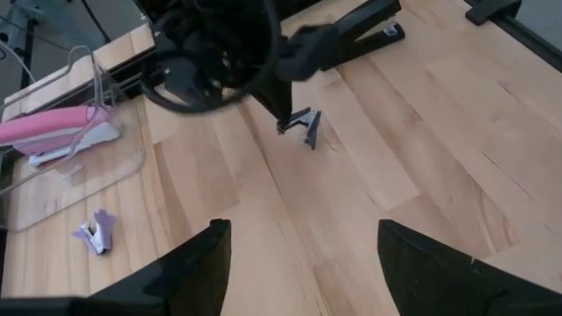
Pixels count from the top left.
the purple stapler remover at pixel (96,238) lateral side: left
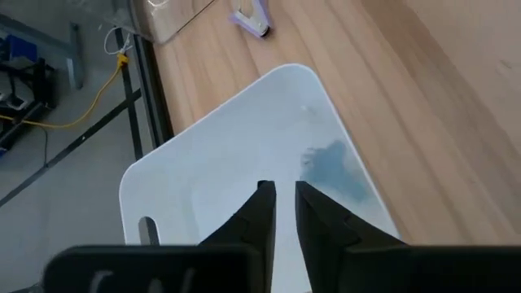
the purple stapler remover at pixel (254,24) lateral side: left
